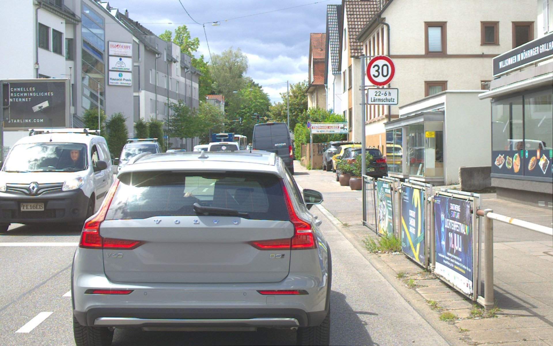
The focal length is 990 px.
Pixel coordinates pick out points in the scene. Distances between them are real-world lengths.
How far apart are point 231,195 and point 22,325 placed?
2.21 m

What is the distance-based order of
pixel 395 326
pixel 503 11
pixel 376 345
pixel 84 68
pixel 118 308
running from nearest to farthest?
pixel 118 308 → pixel 376 345 → pixel 395 326 → pixel 503 11 → pixel 84 68

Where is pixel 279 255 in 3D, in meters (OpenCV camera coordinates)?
(0.03, 0.54, 6.30)

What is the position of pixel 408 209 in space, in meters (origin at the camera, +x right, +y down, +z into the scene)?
(1.84, 0.54, 13.57)

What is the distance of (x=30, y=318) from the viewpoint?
8830 mm

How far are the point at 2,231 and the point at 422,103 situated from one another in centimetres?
2435

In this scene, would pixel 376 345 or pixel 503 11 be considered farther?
pixel 503 11

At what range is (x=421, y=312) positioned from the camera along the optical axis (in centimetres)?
919

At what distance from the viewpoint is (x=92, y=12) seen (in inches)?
2786

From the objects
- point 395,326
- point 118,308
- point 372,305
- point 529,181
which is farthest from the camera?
point 529,181

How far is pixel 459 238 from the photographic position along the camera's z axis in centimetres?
989

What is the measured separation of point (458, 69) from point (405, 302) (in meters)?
39.2

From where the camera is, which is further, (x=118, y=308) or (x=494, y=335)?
(x=494, y=335)

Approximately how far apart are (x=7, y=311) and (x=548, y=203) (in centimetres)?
1573

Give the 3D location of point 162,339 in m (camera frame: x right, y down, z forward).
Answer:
(-0.73, 1.11, 6.47)

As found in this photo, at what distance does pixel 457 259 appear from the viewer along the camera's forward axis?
33.0 feet

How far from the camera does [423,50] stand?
47812 mm

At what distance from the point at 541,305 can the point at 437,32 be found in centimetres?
3985

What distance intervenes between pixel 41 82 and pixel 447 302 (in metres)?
47.6

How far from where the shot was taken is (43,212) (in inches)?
691

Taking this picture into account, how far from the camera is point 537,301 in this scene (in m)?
9.55

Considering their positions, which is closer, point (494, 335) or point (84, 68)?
point (494, 335)

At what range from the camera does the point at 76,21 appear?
68952 millimetres
